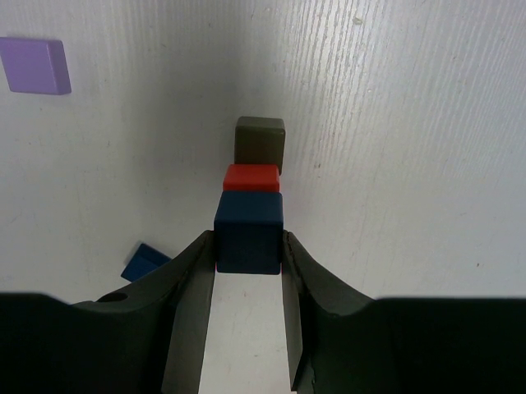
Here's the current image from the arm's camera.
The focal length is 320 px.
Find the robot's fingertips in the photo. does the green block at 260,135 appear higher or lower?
The green block at 260,135 is higher in the photo.
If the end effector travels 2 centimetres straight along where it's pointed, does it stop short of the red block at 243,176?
Yes
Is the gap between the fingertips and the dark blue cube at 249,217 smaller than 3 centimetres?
Yes
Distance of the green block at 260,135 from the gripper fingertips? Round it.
Looks like 7 centimetres.
